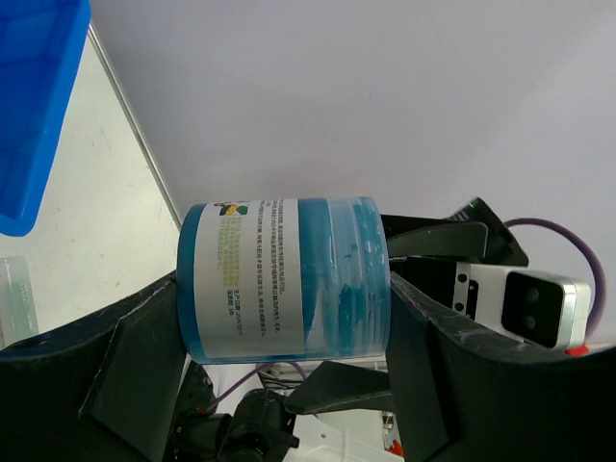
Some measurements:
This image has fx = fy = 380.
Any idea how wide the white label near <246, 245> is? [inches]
1.3 inches
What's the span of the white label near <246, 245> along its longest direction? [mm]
53 millimetres
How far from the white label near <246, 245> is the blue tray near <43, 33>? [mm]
260 millimetres
